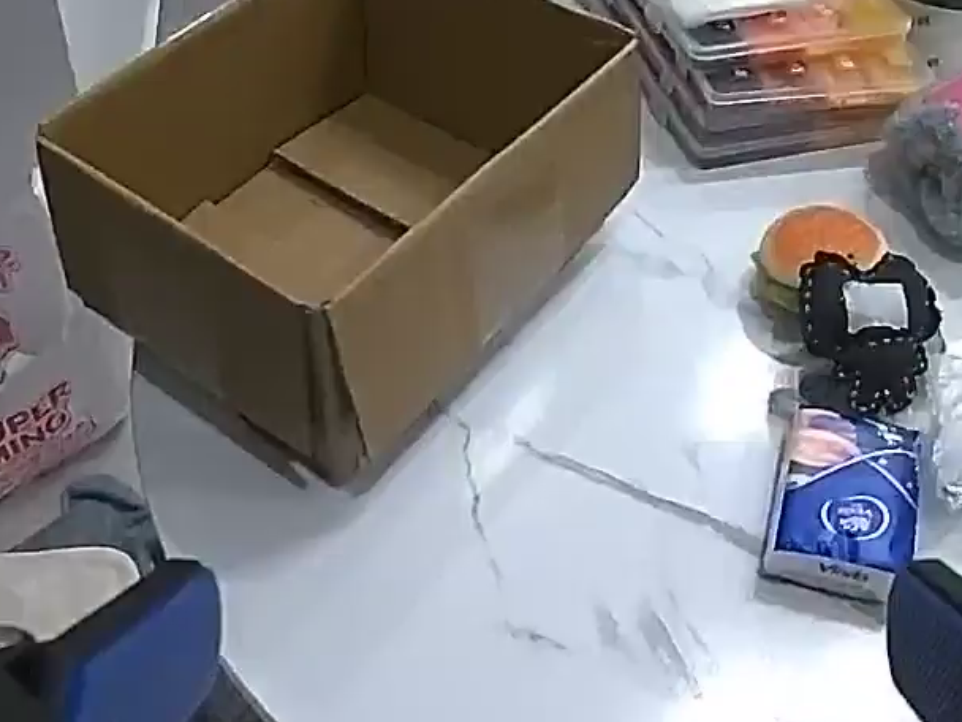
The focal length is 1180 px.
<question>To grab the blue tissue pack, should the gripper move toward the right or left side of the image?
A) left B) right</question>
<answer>B</answer>
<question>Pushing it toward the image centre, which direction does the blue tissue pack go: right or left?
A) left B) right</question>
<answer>A</answer>
